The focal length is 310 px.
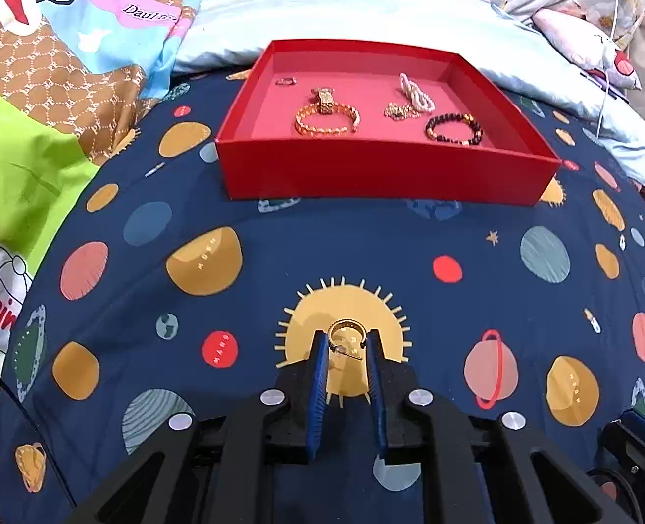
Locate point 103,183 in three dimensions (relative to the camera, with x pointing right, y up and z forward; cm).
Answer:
(-20.9, 7.2, 22.8)

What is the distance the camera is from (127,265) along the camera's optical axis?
0.577 feet

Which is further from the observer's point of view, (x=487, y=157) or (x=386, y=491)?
(x=487, y=157)

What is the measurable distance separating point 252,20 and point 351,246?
487mm

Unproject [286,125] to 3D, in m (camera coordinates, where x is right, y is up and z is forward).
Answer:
(-0.035, 0.125, 0.260)

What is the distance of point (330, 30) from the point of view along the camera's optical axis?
14.44 inches

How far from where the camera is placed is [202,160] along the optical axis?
0.234 meters

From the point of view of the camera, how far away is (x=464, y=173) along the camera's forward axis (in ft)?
0.601

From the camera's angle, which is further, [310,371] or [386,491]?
[386,491]

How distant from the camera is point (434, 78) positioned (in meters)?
0.334

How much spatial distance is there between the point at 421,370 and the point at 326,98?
25.4 cm

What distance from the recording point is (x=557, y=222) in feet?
0.662

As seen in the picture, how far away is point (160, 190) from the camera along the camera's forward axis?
0.707 ft

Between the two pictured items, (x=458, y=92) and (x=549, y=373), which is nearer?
(x=549, y=373)

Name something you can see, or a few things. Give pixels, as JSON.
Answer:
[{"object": "gold hoop earring", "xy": [346, 336]}]

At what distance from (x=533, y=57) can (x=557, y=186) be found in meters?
0.546

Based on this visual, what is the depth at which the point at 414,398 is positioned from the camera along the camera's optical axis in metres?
0.071

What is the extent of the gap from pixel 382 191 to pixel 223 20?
0.516 meters
